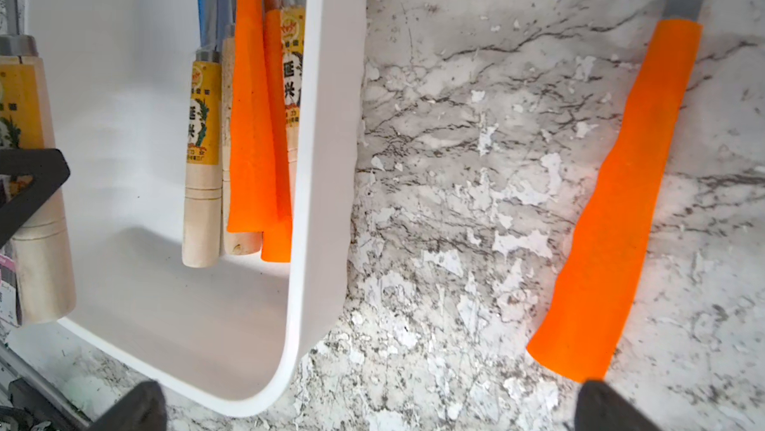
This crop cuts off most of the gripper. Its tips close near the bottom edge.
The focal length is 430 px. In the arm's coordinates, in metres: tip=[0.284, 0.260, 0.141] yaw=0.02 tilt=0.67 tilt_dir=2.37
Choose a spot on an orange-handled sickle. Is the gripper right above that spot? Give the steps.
Orange-handled sickle: at (573, 343)
Going straight down, the gripper lands at: (491, 272)
Offset right in the picture ≈ 0.038 m
Offset up in the picture ≈ -0.021 m
Picture right, in the arm's axes = (cos(yaw), sin(yaw)) = (cos(0.02), sin(0.02)) = (1.000, 0.020)
Picture up, in the arm's axes = (-sin(yaw), cos(yaw)) = (-0.020, 1.000)
Move = offset right × picture right + offset up × picture up = 0.038 × (1.000, 0.020) + (-0.021) × (-0.020, 1.000) = (0.038, -0.020) m
Goal = tip + move = (0.284, 0.260) + (0.038, -0.020) = (0.322, 0.240) m
Distance to move = √(0.038² + (-0.020)²) = 0.043 m
Lined up (within 0.02 m)? 0.043 ≥ 0.02, so no
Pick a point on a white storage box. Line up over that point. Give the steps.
White storage box: at (213, 330)
Going straight down, the gripper lands at: (491, 272)
Offset right in the picture ≈ -0.164 m
Offset up in the picture ≈ -0.049 m
Picture right, in the arm's axes = (cos(yaw), sin(yaw)) = (cos(0.02), sin(0.02)) = (1.000, 0.020)
Picture up, in the arm's axes = (-sin(yaw), cos(yaw)) = (-0.020, 1.000)
Move = offset right × picture right + offset up × picture up = -0.164 × (1.000, 0.020) + (-0.049) × (-0.020, 1.000) = (-0.163, -0.052) m
Goal = tip + move = (0.284, 0.260) + (-0.163, -0.052) = (0.121, 0.208) m
Distance to move = √((-0.163)² + (-0.052)²) = 0.171 m
Lined up to begin with (within 0.02 m)? 0.171 ≥ 0.02, so no
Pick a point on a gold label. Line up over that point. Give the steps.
Gold label: at (205, 70)
Going straight down, the gripper lands at: (491, 272)
Offset right in the picture ≈ -0.175 m
Offset up in the picture ≈ 0.105 m
Picture right, in the arm's axes = (cos(yaw), sin(yaw)) = (cos(0.02), sin(0.02)) = (1.000, 0.020)
Picture up, in the arm's axes = (-sin(yaw), cos(yaw)) = (-0.020, 1.000)
Move = offset right × picture right + offset up × picture up = -0.175 × (1.000, 0.020) + 0.105 × (-0.020, 1.000) = (-0.177, 0.101) m
Goal = tip + move = (0.284, 0.260) + (-0.177, 0.101) = (0.107, 0.361) m
Distance to move = √((-0.177)² + 0.101²) = 0.204 m
Lined up to begin with (within 0.02 m)? 0.204 ≥ 0.02, so no
